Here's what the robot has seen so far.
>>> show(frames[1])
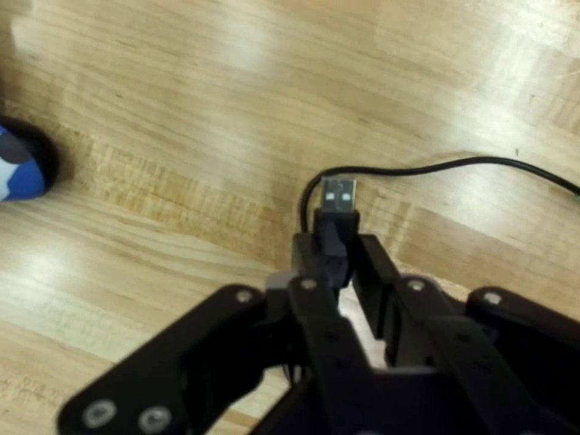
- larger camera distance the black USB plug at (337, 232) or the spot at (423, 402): the black USB plug at (337, 232)
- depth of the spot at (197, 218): 8.1 inches
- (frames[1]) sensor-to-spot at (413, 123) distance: 7.8 inches
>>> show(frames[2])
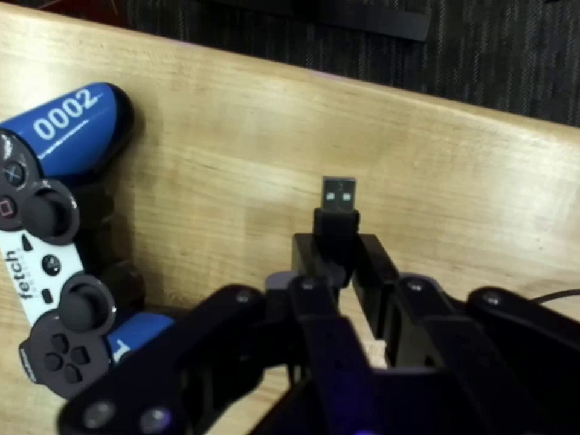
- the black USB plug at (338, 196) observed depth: 6.6 inches
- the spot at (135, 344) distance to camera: 8.2 inches
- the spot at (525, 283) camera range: 9.4 inches
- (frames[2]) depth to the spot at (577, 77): 45.1 inches
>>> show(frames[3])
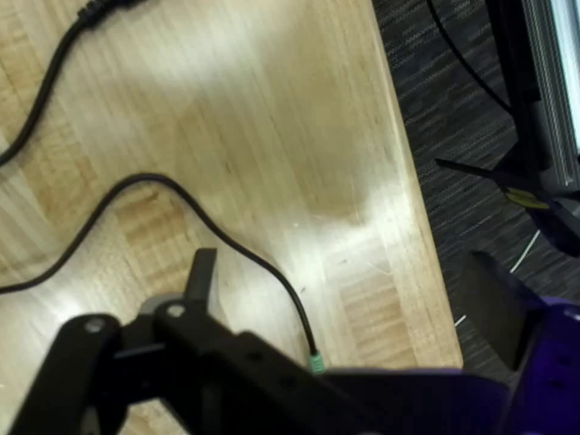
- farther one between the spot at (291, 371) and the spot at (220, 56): the spot at (220, 56)
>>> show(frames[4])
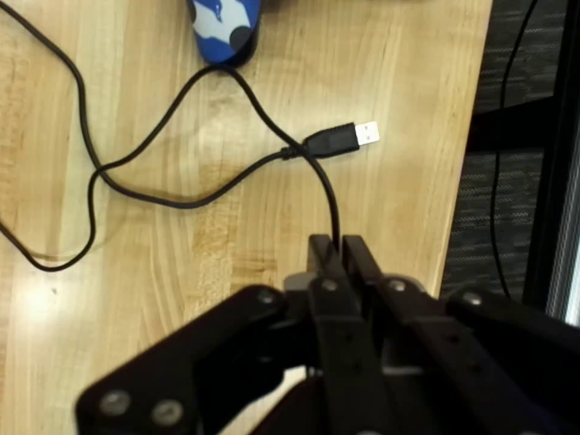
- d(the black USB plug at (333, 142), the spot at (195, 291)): 4.9 inches
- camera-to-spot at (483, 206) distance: 51.2 inches
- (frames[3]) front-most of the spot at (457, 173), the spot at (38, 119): the spot at (38, 119)
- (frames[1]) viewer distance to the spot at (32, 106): 7.5 inches
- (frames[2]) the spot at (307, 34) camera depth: 45.2 inches
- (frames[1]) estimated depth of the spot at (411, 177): 8.0 inches
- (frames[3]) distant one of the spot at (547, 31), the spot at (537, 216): the spot at (537, 216)
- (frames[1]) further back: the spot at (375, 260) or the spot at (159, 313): the spot at (159, 313)
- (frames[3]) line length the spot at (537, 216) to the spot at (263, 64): 15.7 inches
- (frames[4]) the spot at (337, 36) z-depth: 10.4 inches
